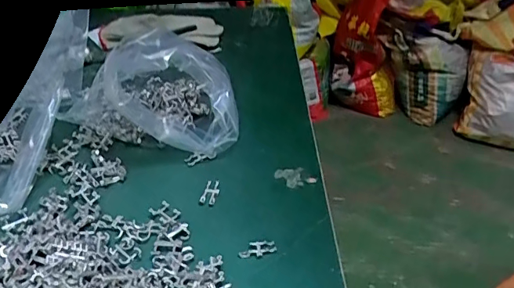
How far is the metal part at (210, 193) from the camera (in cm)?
49.5
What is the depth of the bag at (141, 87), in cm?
54.2
